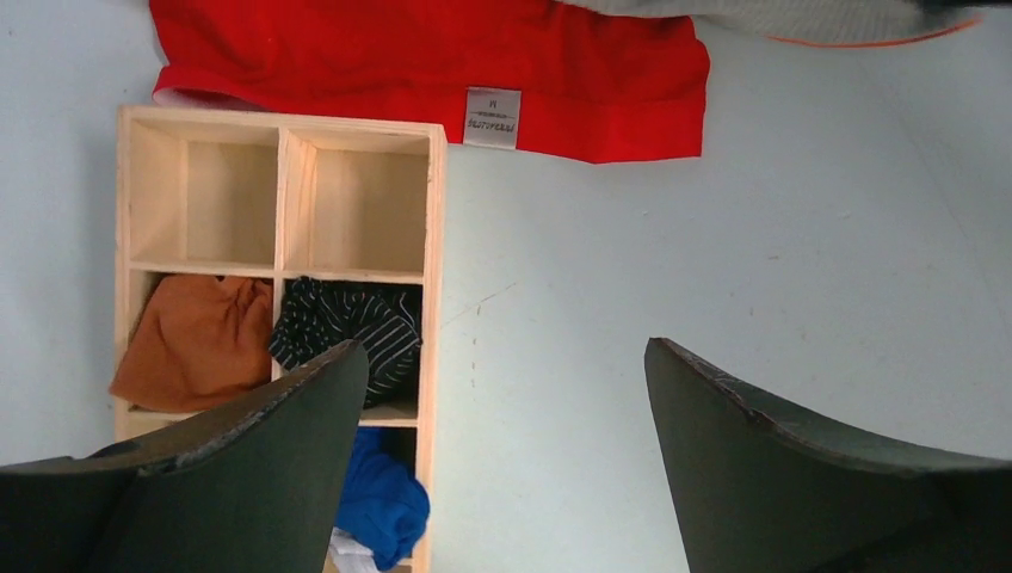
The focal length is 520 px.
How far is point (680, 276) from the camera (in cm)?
32.8
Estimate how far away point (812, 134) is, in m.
0.328
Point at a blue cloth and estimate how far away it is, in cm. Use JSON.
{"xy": [382, 501], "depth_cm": 25.6}
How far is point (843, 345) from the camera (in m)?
0.337
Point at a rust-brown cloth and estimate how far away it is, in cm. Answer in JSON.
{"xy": [197, 340], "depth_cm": 26.0}
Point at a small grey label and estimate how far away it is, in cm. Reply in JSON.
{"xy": [492, 117], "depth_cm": 30.8}
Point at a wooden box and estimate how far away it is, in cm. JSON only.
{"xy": [433, 299], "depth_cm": 27.0}
